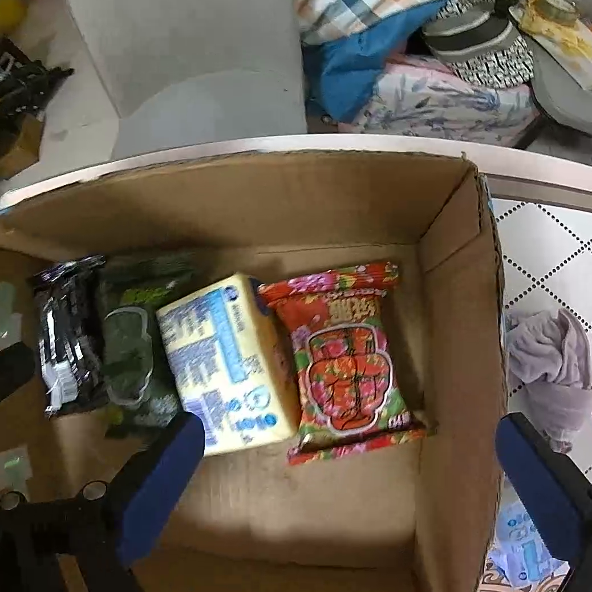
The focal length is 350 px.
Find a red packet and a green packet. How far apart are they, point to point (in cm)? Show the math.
Red packet: pixel (352, 406), depth: about 18.8 cm
Green packet: pixel (134, 286), depth: about 19.3 cm
Gap across the image: about 15.4 cm
Depth gap = 19.3 - 18.8 = 0.5 cm
Distance = sqrt(gap across the image^2 + depth gap^2) = sqrt(15.4^2 + 0.5^2) = 15.4 cm
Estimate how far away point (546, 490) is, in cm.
7.1
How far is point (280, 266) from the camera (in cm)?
22.7
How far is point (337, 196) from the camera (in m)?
0.161
